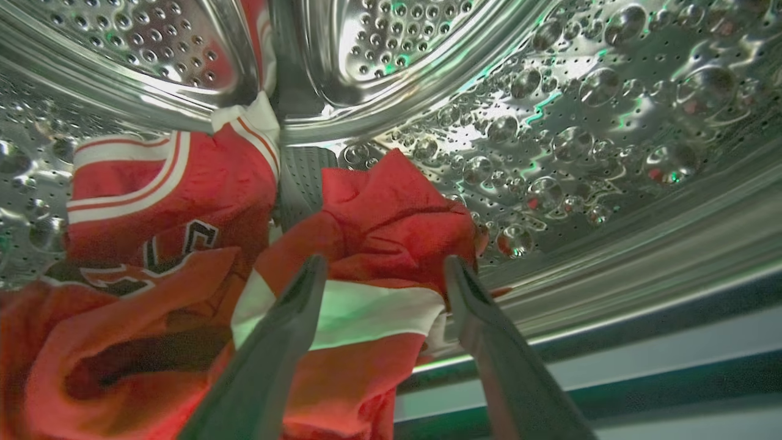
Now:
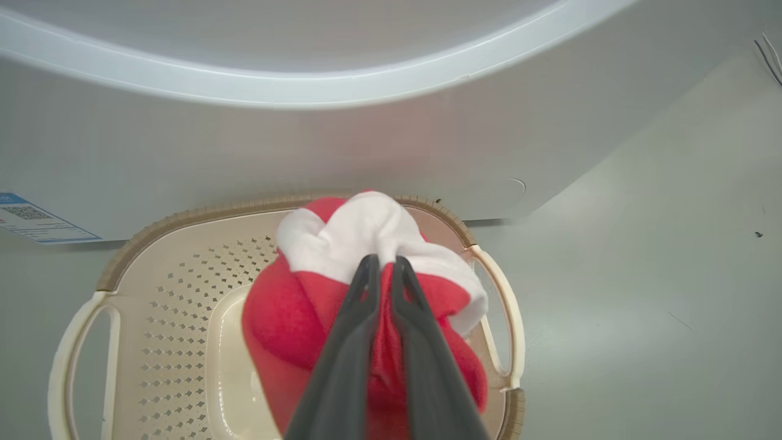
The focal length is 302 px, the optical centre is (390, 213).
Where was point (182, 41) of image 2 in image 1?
out of view
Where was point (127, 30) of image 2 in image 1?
out of view
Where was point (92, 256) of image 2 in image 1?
out of view
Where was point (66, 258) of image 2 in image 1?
out of view
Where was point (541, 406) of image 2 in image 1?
out of view
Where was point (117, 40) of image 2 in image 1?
out of view
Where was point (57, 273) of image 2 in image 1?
out of view
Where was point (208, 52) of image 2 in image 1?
out of view
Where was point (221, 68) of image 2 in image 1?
out of view
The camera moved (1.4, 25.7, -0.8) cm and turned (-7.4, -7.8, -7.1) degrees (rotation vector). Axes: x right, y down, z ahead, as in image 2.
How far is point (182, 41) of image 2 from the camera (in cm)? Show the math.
Same point in image 1: out of view, so can't triangulate
Depth by eye ≈ 15.4 cm
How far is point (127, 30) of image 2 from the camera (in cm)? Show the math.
Same point in image 1: out of view, so can't triangulate
Depth by eye ≈ 14.2 cm
